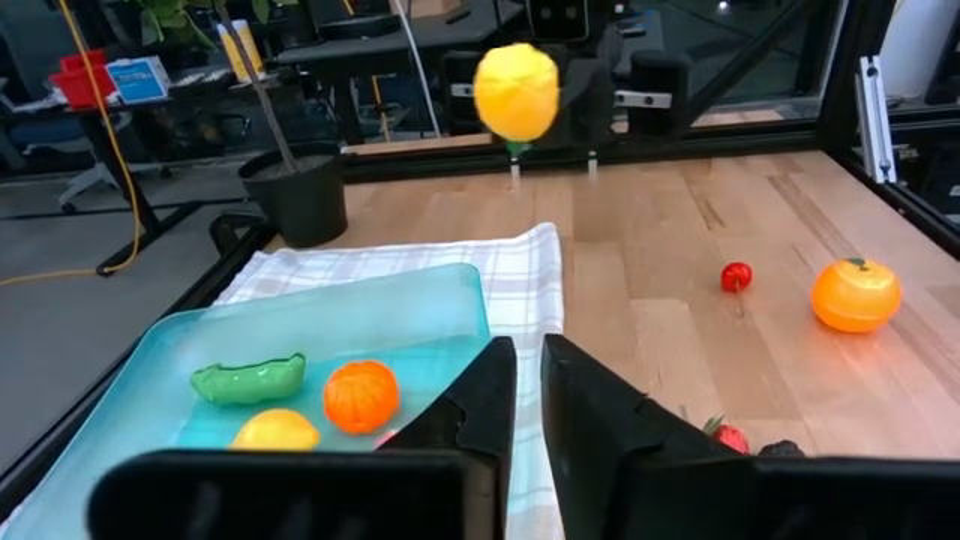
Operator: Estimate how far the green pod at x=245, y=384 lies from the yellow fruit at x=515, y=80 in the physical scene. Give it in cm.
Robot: 28.9 cm
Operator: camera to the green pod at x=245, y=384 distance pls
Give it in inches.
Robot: 14.2 in
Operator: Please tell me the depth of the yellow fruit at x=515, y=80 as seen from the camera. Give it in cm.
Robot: 25.2 cm
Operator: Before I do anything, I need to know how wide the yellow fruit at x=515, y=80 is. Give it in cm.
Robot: 4.6 cm
